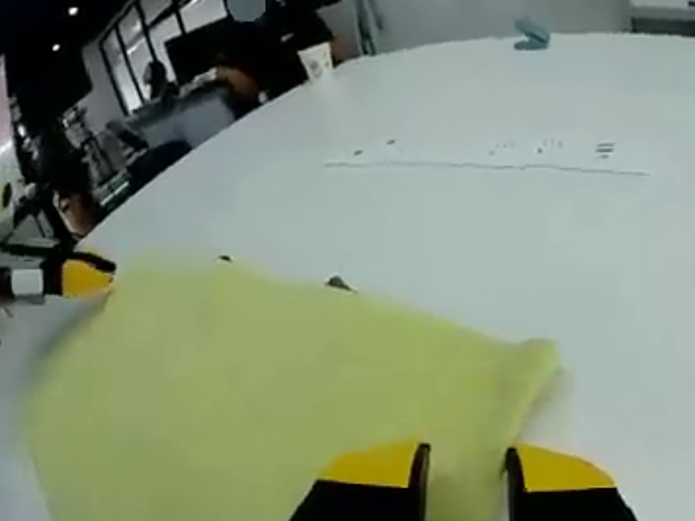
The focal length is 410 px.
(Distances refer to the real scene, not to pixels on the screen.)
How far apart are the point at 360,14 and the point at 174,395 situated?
249.2cm

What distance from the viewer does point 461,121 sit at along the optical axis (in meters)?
0.39

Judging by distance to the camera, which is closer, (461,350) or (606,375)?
(606,375)

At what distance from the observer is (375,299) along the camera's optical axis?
21.0 cm

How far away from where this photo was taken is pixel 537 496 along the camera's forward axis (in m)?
0.07

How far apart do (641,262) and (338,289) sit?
163 millimetres

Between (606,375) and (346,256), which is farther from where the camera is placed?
(346,256)

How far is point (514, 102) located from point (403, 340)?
0.34 meters

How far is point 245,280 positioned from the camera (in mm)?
277

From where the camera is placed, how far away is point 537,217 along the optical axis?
0.23 metres

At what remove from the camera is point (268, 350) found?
215 millimetres

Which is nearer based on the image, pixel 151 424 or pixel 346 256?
pixel 151 424

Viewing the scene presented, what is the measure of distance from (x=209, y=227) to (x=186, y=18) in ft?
16.48

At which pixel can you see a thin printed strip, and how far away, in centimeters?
[490,159], 30.8 centimeters

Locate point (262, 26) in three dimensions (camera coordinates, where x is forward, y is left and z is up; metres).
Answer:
(1.685, 0.457, 1.066)

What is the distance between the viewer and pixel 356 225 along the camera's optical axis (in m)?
0.29

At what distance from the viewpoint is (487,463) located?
12.0 cm

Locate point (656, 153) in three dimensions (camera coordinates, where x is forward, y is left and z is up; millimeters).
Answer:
(237, -225, 83)

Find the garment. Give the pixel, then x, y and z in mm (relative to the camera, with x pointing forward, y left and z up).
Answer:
(256, 395), at (193, 47, -65)
